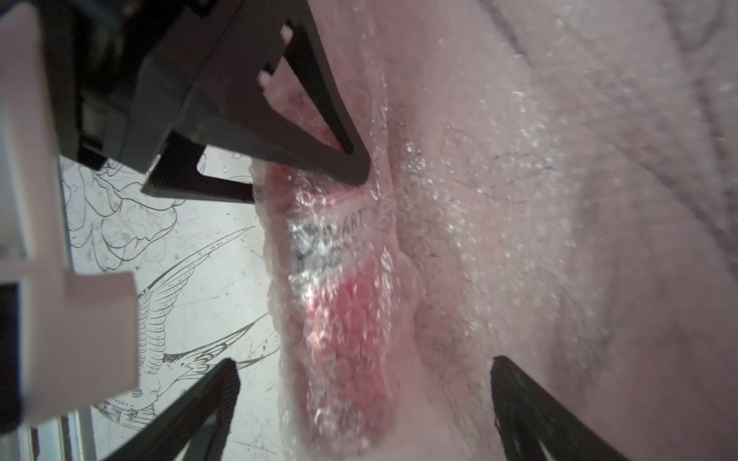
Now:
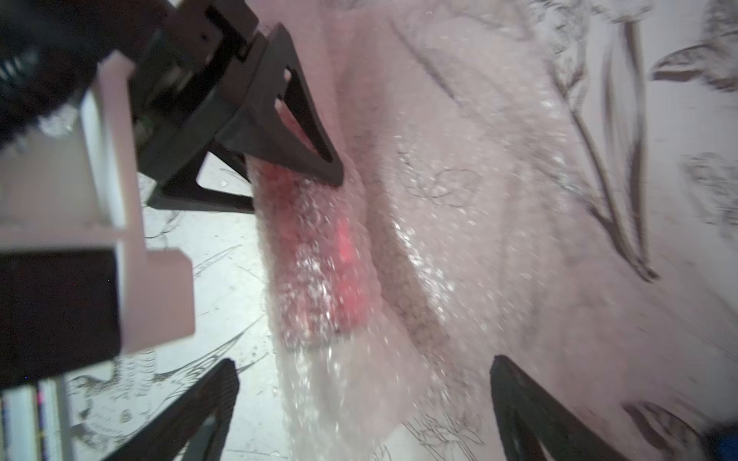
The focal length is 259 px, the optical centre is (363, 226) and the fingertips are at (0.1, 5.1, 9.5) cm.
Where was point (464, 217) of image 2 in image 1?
[524, 213]
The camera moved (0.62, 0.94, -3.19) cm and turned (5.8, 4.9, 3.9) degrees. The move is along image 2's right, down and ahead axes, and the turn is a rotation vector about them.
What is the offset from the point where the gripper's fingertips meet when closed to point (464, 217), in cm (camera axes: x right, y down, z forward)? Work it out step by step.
In image 1: (524, 213)
Lens distortion: small
Without the rotation = (524, 213) rotated by (-5.8, -4.9, -3.9) degrees = (494, 230)
Shift in x = 494 − 464 = 30 px
Pixels from centre = 494 − 363 = 131 px
Depth = (focal length × move right − pixels from centre × move ahead) ÷ shift = (259 × 0.62 − 131 × (-3.19)) ÷ 30 = (160.58 − (-417.89)) ÷ 30 = 578.47 ÷ 30 = 19.3 cm
Right of the camera = (x − centre x) × depth ÷ focal length = (464 − 363) × 19.3 ÷ 259 = 7.5 cm
Down from the camera = (y − centre y) × depth ÷ focal length = (217 − 226) × 19.3 ÷ 259 = -0.7 cm
Offset = (right, down, depth) − fingertips = (7.5, -0.7, 19.3) − (0.1, 5.1, 9.5) = (7.4, -5.8, 9.8) cm
Between the fingers? no
